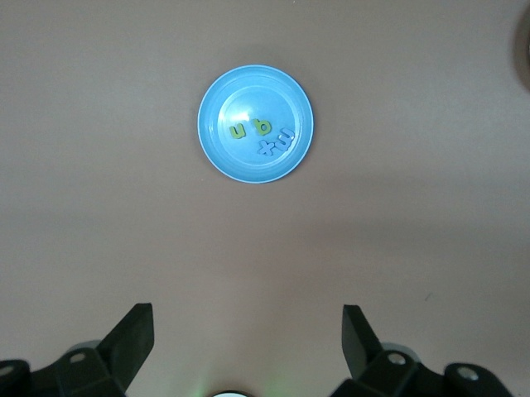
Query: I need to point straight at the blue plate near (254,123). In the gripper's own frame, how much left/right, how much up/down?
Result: It's 0.5 inches to the left and 6.5 inches up in the gripper's frame.
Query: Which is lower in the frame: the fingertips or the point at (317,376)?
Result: In the frame, the point at (317,376) appears lower than the fingertips.
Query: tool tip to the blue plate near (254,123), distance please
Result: It measures 17.7 inches.
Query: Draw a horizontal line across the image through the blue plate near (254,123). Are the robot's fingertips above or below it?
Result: In the image, the robot's fingertips are below the blue plate near (254,123).
